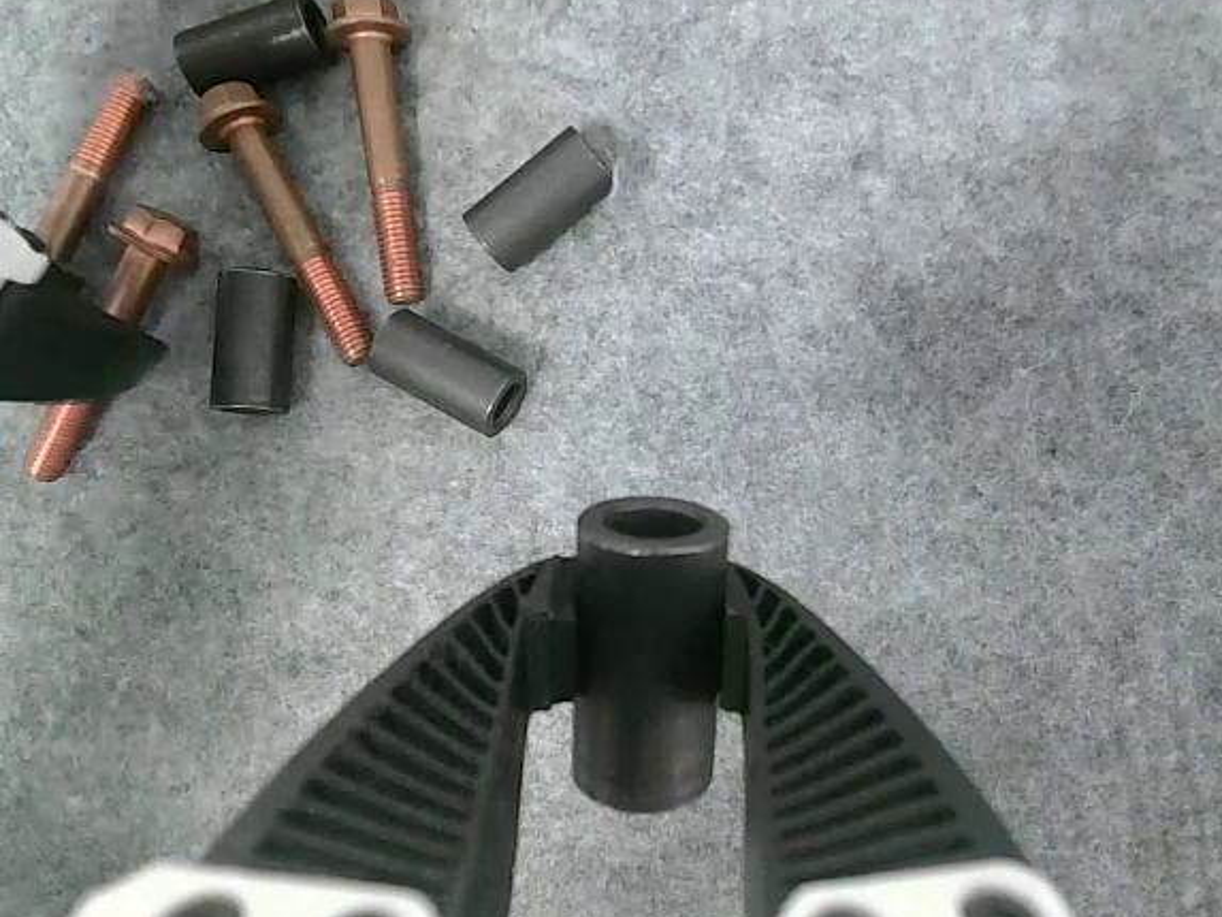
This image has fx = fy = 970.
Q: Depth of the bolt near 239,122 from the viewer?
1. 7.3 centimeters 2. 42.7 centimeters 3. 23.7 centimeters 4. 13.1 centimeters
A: 3. 23.7 centimeters
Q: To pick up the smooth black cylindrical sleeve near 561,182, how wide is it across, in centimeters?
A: 1.7 centimeters.
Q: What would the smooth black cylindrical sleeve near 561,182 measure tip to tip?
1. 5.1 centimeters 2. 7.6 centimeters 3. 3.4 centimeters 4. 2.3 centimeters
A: 3. 3.4 centimeters
